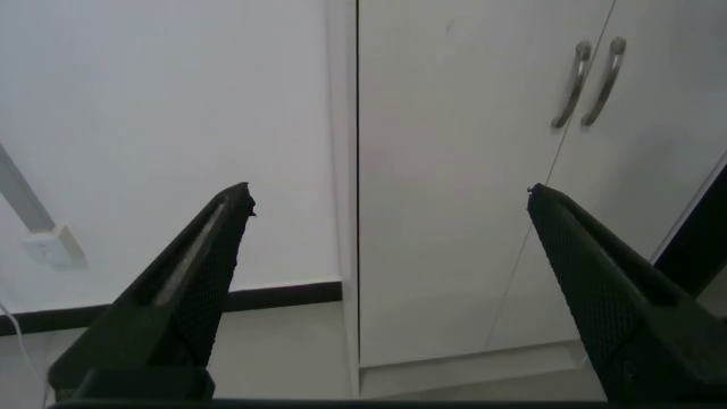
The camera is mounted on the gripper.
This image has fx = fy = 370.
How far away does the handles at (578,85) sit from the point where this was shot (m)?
0.331 m or so.
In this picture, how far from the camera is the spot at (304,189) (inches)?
It's roughly 25.1 in from the lens.
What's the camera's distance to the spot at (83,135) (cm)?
It's about 53.3 cm away.
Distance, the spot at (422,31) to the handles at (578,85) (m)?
About 0.159 m.
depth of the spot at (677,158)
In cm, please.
41.7 cm, roughly.
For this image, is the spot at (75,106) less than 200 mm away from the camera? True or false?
False.
